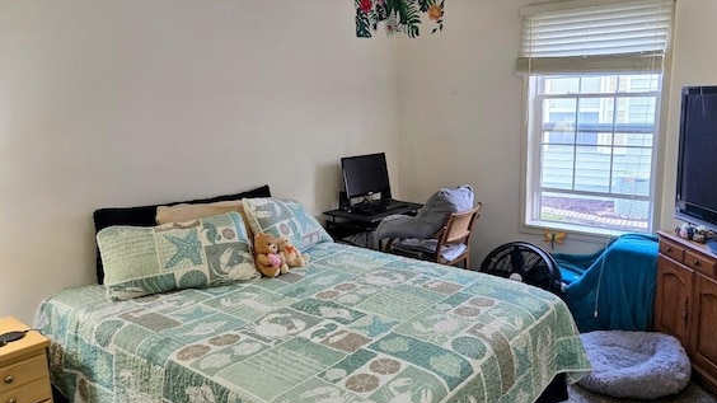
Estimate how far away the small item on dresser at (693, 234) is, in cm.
298.3
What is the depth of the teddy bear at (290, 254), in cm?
297.9
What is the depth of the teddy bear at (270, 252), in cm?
286.3
